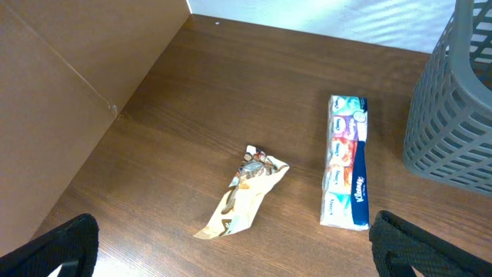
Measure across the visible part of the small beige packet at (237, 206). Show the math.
Physical span ≈ 17.5 cm
Endpoints: (221, 235), (268, 156)
Apparent span = sqrt((268 - 221)^2 + (235 - 156)^2) = 92 px
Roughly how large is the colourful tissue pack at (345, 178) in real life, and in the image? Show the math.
Physical span ≈ 26.2 cm
Endpoints: (345, 96), (345, 228)
Apparent span = 228 - 96 = 132 px
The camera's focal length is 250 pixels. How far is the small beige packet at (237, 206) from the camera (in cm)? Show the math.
Distance = focal length * physical span / apparent span = 250 * 17.5 / 92 = 47.6 cm
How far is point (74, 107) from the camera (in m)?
0.543
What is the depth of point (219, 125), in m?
0.607
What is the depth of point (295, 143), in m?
0.558
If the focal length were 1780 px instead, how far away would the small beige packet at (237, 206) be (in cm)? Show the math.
Distance = focal length * physical span / apparent span = 1780 * 17.5 / 92 = 338.6 cm
